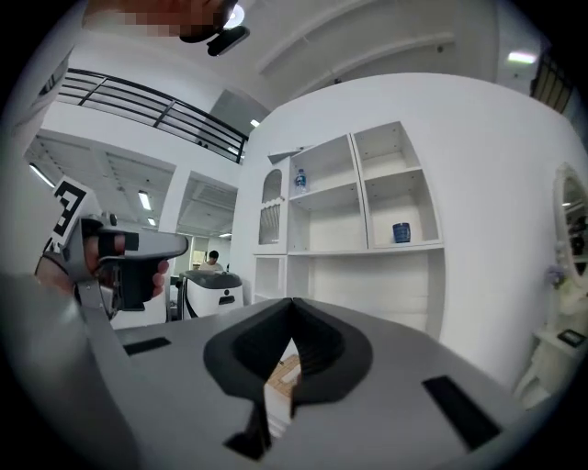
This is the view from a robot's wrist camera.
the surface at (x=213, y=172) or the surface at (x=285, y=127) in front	the surface at (x=285, y=127)
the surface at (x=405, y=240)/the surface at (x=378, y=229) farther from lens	the surface at (x=378, y=229)
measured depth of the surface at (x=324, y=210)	92 cm
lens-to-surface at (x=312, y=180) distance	102 cm
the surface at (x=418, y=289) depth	54 cm
